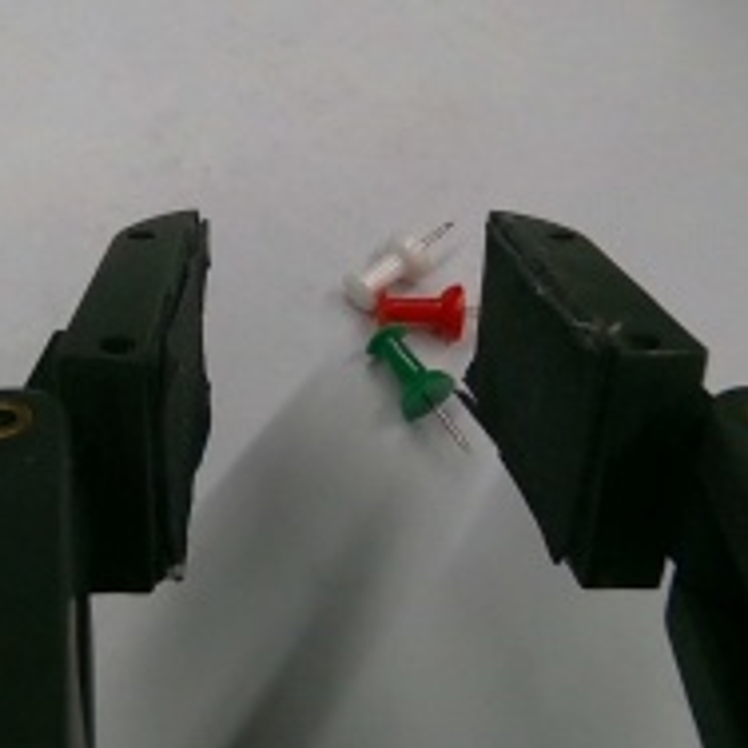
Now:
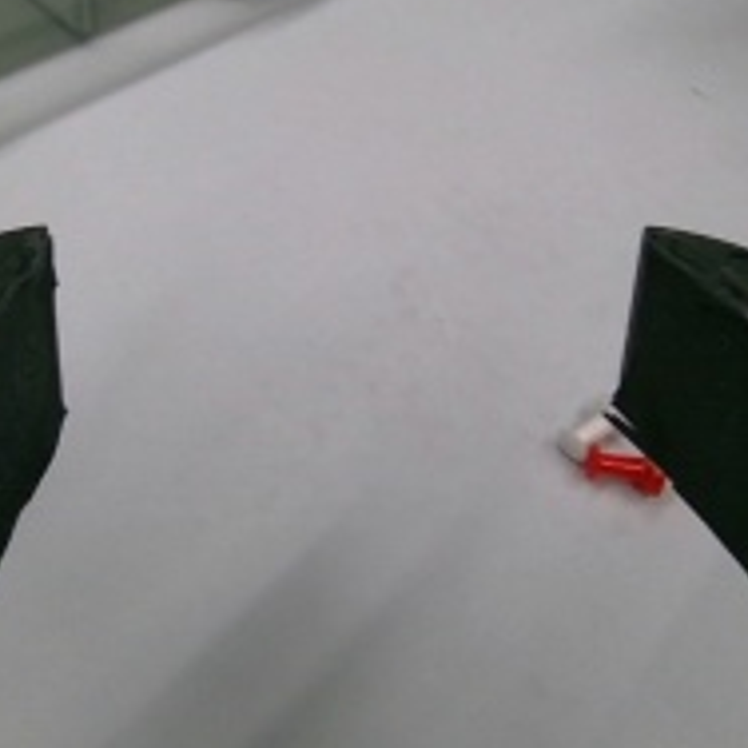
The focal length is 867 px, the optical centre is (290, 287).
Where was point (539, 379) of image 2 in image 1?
[324, 225]
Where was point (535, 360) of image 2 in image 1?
[319, 203]
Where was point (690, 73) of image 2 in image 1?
out of view
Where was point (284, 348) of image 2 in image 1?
[15, 216]
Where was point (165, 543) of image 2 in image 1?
out of view
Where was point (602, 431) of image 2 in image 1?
[395, 274]
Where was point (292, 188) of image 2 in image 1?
[32, 35]
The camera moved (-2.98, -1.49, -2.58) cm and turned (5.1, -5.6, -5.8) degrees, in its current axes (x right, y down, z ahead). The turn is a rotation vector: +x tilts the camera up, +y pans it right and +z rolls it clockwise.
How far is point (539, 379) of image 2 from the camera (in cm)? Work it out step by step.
Match in image 1: (324, 225)
Lens distortion: small
Corrected for the turn = (324, 225) rotated by (-5.1, 5.6, 5.8) degrees = (411, 310)
Disparity in x = 411 − 539 = -128 px
Pixels from centre = 411 − 290 = 121 px
Depth = (focal length × move right − pixels from centre × move ahead) ÷ disparity = (867 × (-2.98) − 121 × (-2.58)) ÷ (-128) = (-2583.66 − (-312.18)) ÷ (-128) = -2271.48 ÷ (-128) = 17.7 cm
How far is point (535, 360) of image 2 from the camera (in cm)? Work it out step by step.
Match in image 1: (319, 203)
Lens distortion: small
Corrected for the turn = (319, 203) rotated by (-5.1, 5.6, 5.8) degrees = (408, 288)
Disparity in x = 408 − 535 = -127 px
Pixels from centre = 408 − 290 = 118 px
Depth = (focal length × move right − pixels from centre × move ahead) ÷ disparity = (867 × (-2.98) − 118 × (-2.58)) ÷ (-127) = (-2583.66 − (-304.44)) ÷ (-127) = -2279.22 ÷ (-127) = 17.9 cm
